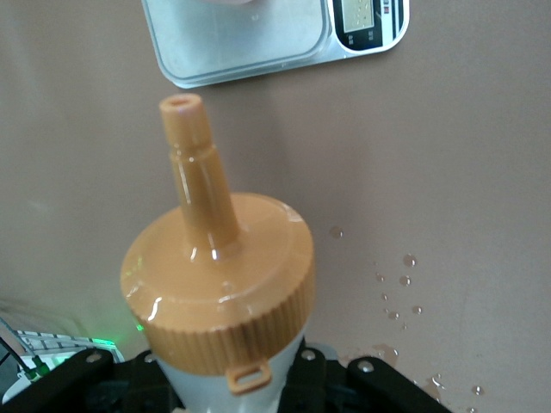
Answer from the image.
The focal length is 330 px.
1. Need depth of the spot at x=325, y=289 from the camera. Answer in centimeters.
36.2 centimeters
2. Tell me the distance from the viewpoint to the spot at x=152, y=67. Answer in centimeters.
32.4 centimeters
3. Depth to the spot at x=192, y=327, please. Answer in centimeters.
7.2 centimeters
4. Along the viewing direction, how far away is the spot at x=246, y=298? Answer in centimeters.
7.5 centimeters
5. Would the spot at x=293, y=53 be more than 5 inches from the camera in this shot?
yep
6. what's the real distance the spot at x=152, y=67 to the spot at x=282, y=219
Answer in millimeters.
298 millimeters
